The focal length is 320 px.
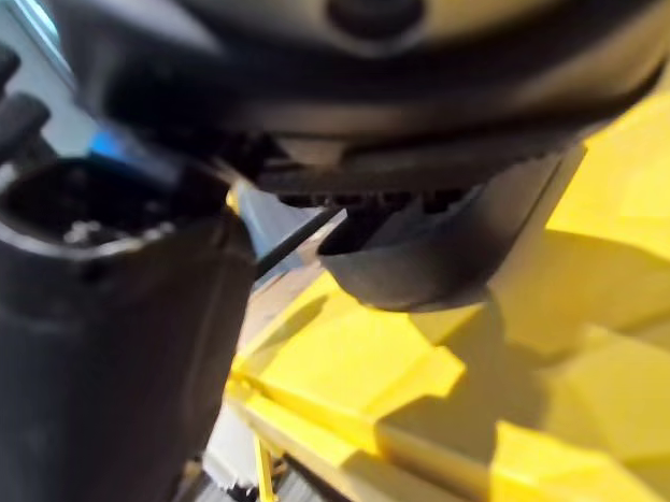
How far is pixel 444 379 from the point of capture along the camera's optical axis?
11.6 cm

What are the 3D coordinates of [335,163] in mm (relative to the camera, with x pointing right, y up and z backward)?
(0, 16, -62)

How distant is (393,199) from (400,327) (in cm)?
8.5

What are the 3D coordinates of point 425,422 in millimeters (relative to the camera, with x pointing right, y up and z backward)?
(29, -55, -103)

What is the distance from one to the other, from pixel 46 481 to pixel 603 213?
0.647ft

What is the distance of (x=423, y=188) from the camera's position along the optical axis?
6.9 cm

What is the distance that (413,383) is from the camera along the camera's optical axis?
0.399 ft

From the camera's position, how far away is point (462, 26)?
0.042m

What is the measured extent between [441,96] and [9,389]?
72mm

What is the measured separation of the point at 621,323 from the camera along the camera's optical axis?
9.6 cm

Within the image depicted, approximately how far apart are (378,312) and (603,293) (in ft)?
0.340

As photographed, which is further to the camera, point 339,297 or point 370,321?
point 339,297

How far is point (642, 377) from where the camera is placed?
79 mm

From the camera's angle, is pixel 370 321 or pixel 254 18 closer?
pixel 254 18

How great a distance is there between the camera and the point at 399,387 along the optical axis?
122 millimetres

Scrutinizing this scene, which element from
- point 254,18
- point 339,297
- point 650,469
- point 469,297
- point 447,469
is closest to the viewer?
point 254,18

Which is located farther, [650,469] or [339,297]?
[339,297]

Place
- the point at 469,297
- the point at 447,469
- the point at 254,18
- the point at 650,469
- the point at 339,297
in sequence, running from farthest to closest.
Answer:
the point at 339,297 → the point at 469,297 → the point at 447,469 → the point at 650,469 → the point at 254,18

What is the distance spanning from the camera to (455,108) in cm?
4.9

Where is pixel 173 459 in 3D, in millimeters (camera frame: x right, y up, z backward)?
(-30, -39, -60)

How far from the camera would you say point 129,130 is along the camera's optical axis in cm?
5.3

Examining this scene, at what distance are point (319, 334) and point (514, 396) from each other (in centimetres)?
12.2

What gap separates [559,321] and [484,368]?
30 millimetres
